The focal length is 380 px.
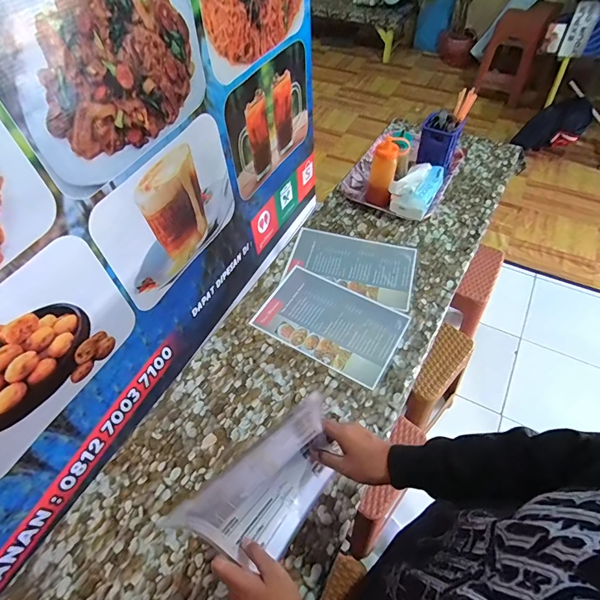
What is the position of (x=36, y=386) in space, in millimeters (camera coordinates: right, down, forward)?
(-665, 218, 957)

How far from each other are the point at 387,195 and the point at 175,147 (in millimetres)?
631

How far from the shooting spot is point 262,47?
129.5 centimetres

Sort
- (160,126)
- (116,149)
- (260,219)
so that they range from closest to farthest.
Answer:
1. (116,149)
2. (160,126)
3. (260,219)

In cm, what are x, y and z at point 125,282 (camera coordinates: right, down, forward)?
(-50.7, -5.0, 109.9)

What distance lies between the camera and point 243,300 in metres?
0.957

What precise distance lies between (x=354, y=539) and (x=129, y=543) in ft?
2.757

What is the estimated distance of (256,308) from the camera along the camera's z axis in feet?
3.088

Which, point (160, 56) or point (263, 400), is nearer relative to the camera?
point (263, 400)

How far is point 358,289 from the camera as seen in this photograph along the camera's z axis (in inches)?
38.13

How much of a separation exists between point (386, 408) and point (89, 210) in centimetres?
81.7

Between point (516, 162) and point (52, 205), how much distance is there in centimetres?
136.6

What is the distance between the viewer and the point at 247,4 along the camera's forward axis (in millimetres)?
1156

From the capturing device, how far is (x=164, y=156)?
1.078 m

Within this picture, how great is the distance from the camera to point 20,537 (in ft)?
3.537

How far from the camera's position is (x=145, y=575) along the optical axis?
2.070 ft

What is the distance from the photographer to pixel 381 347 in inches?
34.13

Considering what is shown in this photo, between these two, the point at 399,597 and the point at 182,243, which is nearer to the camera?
the point at 399,597

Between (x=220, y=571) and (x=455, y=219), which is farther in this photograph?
(x=455, y=219)

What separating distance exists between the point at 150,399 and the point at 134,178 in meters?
0.817

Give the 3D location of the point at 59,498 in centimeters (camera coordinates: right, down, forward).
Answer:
(-73.9, 60.9, 116.6)

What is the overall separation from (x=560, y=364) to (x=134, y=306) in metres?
1.782

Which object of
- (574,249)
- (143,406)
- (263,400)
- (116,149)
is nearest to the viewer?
(263,400)
